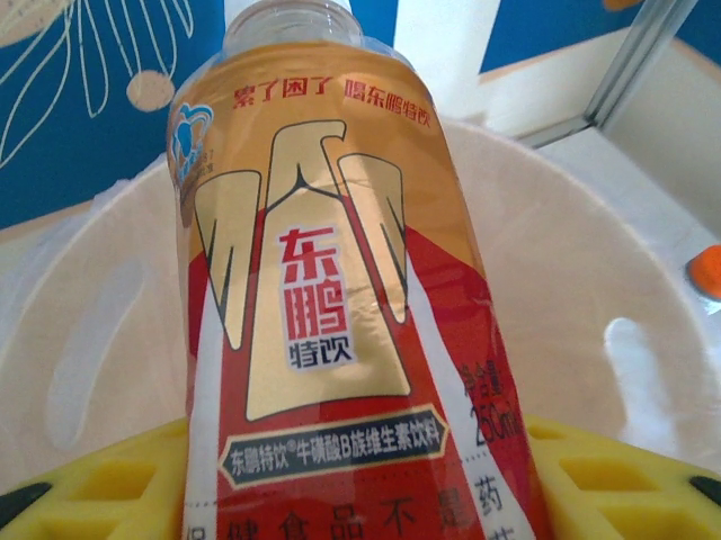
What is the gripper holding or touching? It is holding a bottle with a gold and red label between its yellow fingers.
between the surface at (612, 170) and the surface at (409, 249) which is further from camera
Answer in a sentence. That's the surface at (612, 170).
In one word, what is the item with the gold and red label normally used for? Drinking
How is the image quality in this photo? Bright, slightly soft and grainy
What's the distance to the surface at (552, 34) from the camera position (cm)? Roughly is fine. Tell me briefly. Maybe 53 centimeters.
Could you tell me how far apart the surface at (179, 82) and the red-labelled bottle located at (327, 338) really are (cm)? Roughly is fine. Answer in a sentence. It comes to 37 centimeters.
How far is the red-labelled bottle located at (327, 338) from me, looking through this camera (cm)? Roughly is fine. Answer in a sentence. I'd estimate 6 centimeters.
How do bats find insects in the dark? Many bats make high-pitched calls and listen for the echoes that bounce back.
